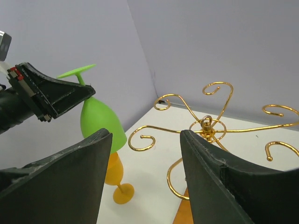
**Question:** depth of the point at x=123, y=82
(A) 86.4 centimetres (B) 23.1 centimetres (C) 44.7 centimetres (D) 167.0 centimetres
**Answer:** (A) 86.4 centimetres

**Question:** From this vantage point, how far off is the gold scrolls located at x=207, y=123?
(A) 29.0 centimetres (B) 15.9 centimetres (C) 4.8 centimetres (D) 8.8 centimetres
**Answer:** (A) 29.0 centimetres

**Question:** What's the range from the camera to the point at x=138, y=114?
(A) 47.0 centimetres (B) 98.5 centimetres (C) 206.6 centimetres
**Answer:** (B) 98.5 centimetres

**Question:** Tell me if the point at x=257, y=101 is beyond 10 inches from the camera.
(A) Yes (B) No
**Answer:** (A) Yes

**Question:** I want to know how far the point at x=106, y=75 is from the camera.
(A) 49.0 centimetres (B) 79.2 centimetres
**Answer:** (B) 79.2 centimetres

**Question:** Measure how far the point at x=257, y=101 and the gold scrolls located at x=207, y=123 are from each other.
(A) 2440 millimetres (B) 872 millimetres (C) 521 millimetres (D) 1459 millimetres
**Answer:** (C) 521 millimetres

